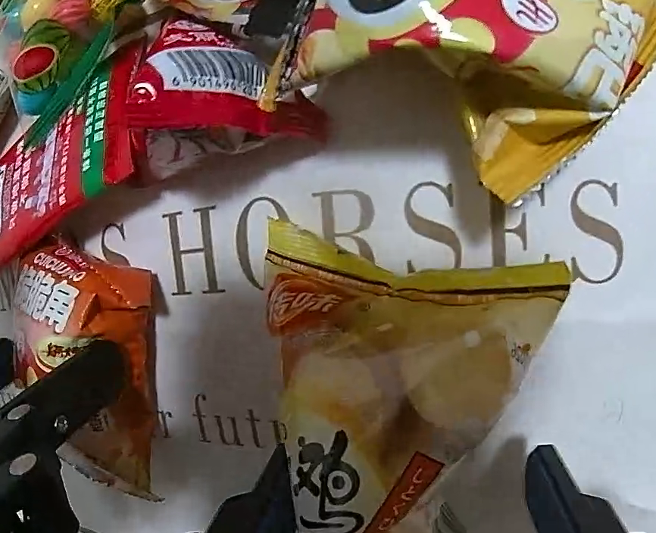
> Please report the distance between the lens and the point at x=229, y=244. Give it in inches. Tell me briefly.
Looking through the camera, the point at x=229, y=244 is about 6.1 in away.
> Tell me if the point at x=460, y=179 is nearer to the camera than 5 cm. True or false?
False.
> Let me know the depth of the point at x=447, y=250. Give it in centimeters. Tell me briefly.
The camera sees the point at x=447, y=250 at a depth of 13.3 cm.
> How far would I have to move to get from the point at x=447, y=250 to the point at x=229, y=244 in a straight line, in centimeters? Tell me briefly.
From the point at x=447, y=250 to the point at x=229, y=244 it is 7.1 cm.
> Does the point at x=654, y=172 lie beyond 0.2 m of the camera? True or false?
False.
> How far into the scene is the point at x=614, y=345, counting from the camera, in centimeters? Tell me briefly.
The point at x=614, y=345 sits 12.0 cm from the camera.
